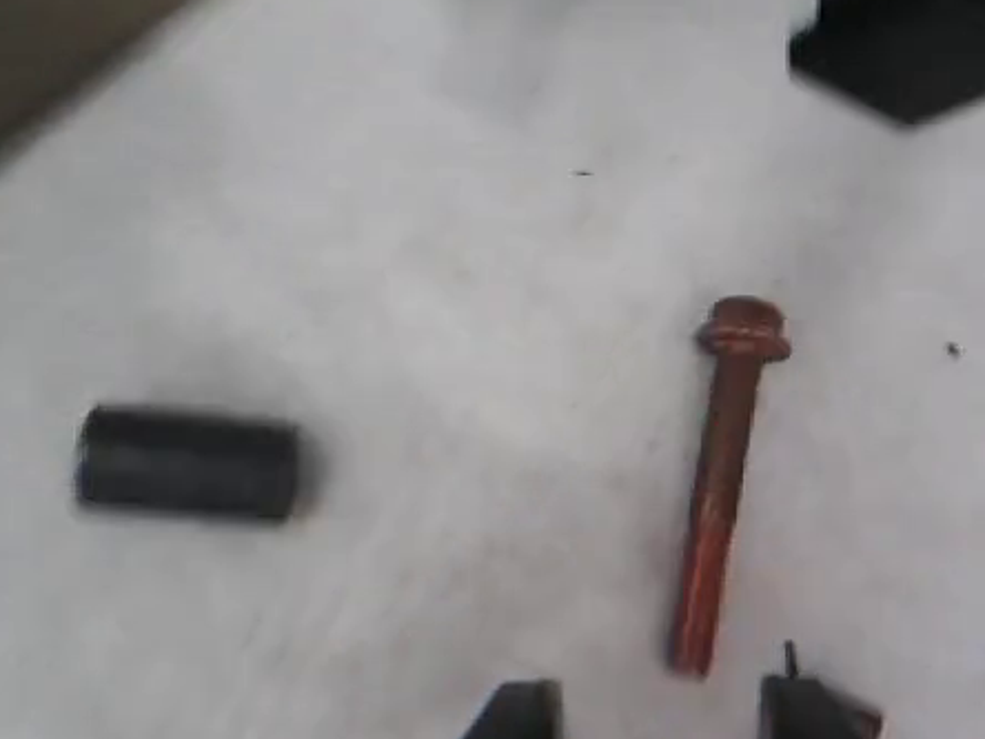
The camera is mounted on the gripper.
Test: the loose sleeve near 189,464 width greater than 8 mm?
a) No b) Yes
b)
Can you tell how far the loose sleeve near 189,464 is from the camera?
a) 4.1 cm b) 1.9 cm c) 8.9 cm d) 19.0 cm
d)
